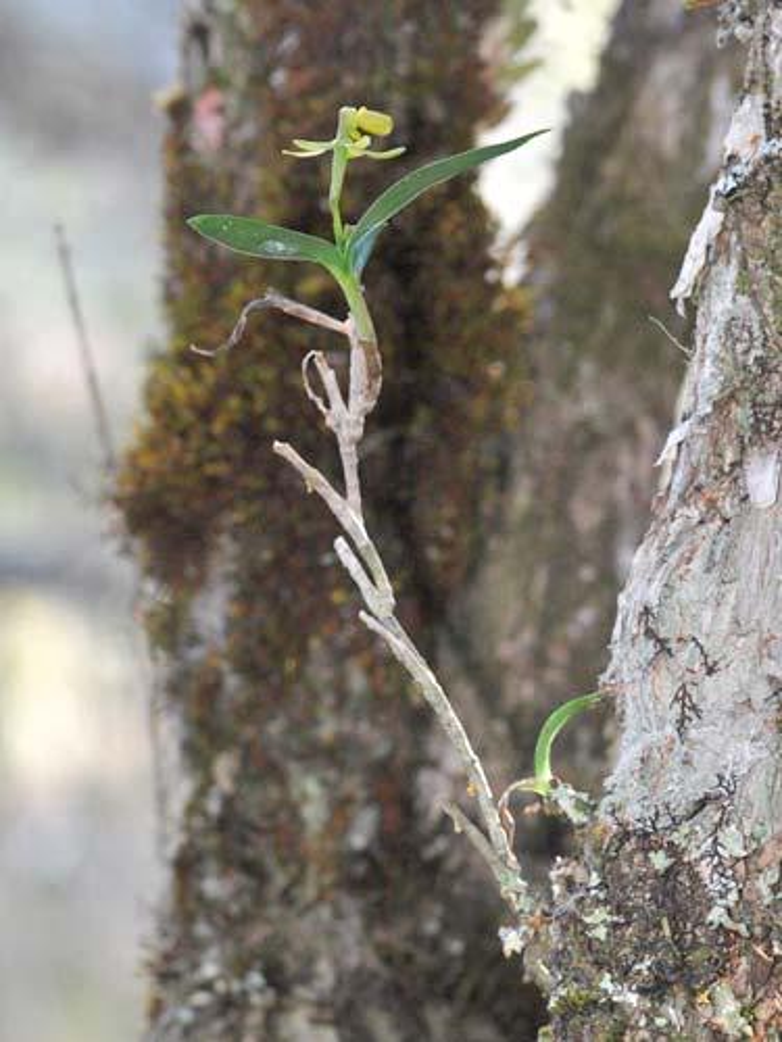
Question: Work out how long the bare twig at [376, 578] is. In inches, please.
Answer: 4.6

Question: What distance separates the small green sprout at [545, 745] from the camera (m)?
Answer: 0.421

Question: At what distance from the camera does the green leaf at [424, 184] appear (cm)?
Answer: 39.8

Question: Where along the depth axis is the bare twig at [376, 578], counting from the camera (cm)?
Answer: 41.2

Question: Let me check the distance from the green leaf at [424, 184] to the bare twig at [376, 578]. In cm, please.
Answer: 6.9

